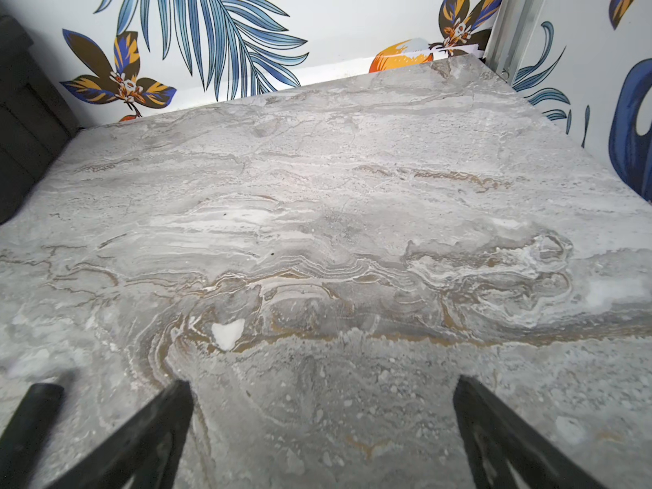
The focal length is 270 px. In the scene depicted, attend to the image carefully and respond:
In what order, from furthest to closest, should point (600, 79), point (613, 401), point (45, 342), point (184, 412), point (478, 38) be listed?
point (478, 38) → point (600, 79) → point (45, 342) → point (613, 401) → point (184, 412)

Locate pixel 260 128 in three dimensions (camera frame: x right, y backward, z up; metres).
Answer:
(-0.078, -0.324, 0.128)

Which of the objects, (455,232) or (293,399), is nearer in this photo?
(293,399)

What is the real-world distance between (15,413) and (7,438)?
1.0 centimetres

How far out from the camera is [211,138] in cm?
32.4

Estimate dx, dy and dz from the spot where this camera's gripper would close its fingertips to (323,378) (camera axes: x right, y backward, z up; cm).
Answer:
(-0.2, -5.5, -1.9)

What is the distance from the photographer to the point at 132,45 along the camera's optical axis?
34.7 cm

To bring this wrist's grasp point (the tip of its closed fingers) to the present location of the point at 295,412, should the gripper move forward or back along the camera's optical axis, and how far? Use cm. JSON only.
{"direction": "forward", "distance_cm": 4.7}

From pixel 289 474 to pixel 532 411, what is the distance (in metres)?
0.118

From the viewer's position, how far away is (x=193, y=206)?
25.2 centimetres

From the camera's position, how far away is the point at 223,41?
0.358 m

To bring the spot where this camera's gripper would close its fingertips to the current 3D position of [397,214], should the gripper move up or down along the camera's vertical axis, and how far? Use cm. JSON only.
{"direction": "up", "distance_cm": 7.1}

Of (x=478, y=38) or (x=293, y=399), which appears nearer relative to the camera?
(x=293, y=399)

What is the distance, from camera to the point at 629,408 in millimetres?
126

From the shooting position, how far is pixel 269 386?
0.152 meters

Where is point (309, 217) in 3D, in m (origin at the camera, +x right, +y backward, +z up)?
(-0.014, -0.224, 0.021)

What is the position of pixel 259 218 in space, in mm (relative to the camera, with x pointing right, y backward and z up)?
(-56, -232, 21)

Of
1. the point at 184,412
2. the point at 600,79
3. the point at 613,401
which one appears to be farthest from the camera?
the point at 600,79

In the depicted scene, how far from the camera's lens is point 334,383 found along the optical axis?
0.489ft

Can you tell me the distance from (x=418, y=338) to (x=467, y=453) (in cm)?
6.9

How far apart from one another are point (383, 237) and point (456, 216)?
2.27 inches

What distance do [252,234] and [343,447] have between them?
149 millimetres

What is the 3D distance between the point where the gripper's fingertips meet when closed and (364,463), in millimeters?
57

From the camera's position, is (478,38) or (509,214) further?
(478,38)

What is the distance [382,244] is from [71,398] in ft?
0.697

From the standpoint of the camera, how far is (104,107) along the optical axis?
39.7cm

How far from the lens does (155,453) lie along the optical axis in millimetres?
78
